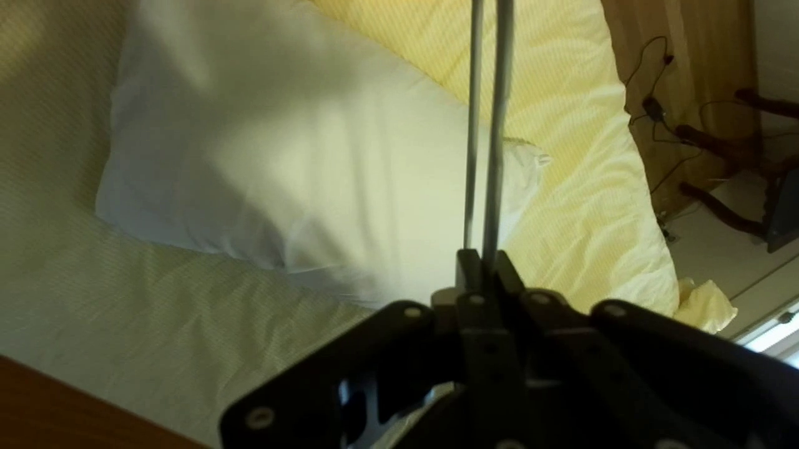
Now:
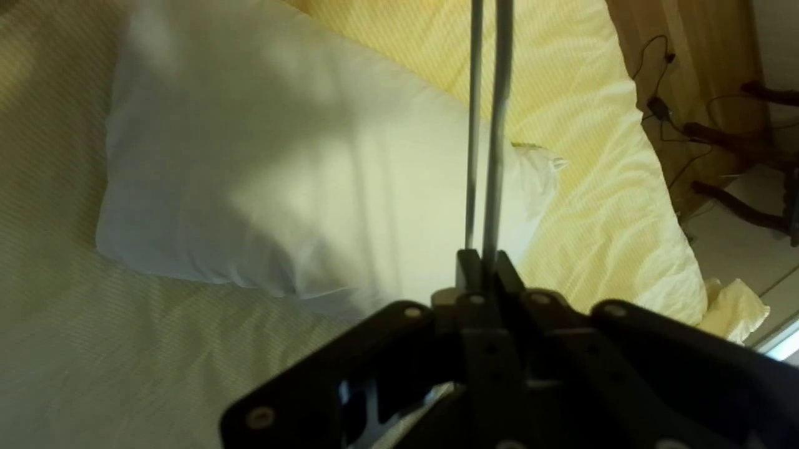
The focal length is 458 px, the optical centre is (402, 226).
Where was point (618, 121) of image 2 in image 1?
[605, 123]
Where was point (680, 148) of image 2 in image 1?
[670, 149]
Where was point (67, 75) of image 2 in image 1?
[75, 44]
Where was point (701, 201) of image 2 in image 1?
[687, 203]
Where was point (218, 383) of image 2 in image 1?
[205, 347]
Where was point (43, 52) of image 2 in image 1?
[53, 20]
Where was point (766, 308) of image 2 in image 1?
[734, 309]
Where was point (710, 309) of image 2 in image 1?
[681, 307]
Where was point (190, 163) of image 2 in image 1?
[191, 139]
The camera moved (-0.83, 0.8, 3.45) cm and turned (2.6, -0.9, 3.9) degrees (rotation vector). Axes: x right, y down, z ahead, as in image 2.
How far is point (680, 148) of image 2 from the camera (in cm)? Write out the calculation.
Match in image 1: (670, 149)
Lens distortion: small
With the camera's turn undone = (670, 149) rotated by (-2.6, 0.9, -3.9) degrees = (672, 151)
Disparity in x = 672 − 680 = -8 px, too small to triangulate
Depth ≈ 210.6 cm
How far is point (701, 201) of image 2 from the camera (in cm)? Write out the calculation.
Match in image 1: (687, 203)
Lens distortion: small
With the camera's turn undone = (687, 203) rotated by (-2.6, 0.9, -3.9) degrees = (695, 204)
Disparity in x = 695 − 701 = -6 px, too small to triangulate
Depth ≈ 231.2 cm
